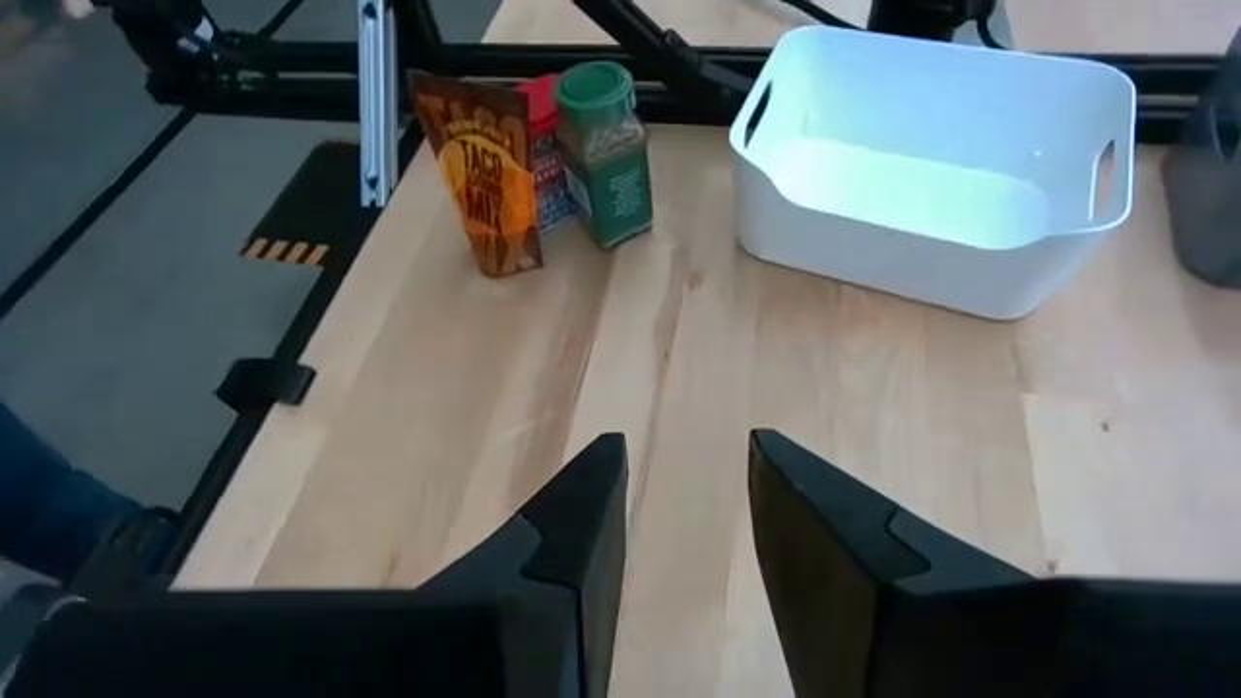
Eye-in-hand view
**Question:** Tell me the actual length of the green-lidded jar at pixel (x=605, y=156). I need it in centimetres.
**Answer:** 10.8 cm.

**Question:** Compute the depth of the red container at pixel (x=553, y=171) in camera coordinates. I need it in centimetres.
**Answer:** 40.5 cm.

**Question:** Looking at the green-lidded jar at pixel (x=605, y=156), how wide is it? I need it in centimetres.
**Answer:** 4.6 cm.

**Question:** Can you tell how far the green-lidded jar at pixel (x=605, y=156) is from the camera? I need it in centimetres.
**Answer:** 36.0 cm.

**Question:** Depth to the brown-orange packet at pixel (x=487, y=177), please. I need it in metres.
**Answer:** 0.369 m.

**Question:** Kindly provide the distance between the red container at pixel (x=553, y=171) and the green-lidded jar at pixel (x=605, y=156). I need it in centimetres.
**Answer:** 5.7 cm.

